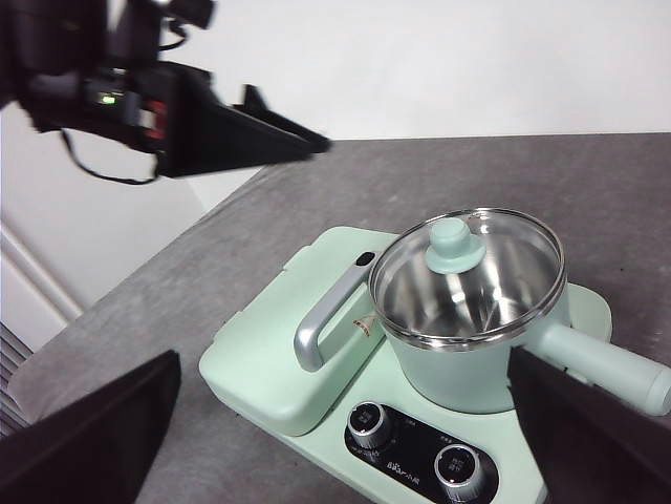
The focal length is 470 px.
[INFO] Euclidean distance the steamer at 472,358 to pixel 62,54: 326 millimeters
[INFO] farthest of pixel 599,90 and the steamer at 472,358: pixel 599,90
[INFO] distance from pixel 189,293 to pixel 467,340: 571 millimeters
